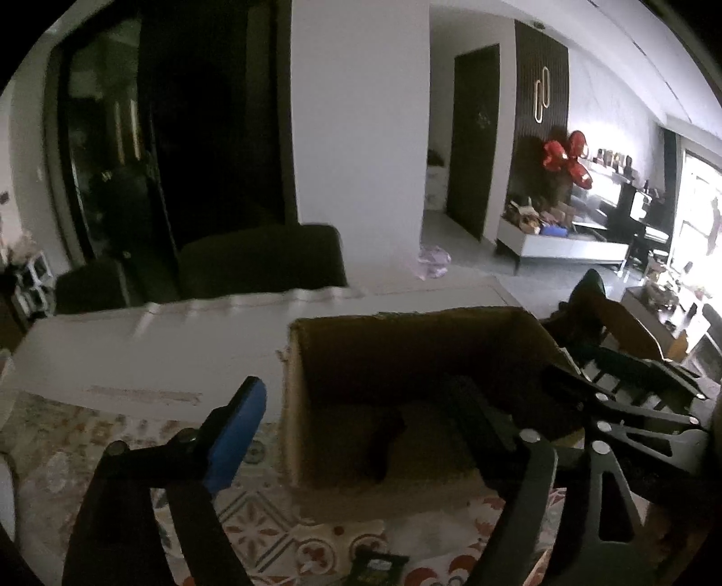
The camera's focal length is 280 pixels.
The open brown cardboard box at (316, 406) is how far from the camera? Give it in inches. 12.3 in
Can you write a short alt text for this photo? Dark robot grippers reach toward an open cardboard box on a table in a dimly lit home.
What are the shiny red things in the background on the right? They look like red balloons.
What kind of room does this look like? It looks like a living and dining area in a home.
